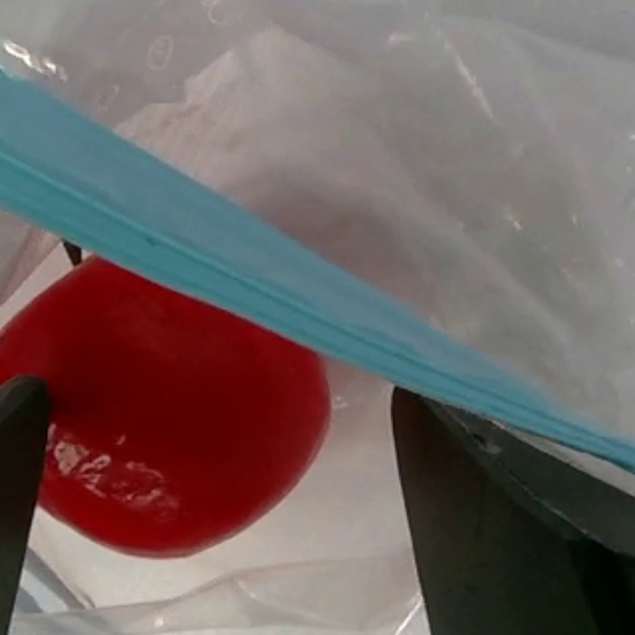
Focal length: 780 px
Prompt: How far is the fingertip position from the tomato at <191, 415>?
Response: approx. 1.0 cm

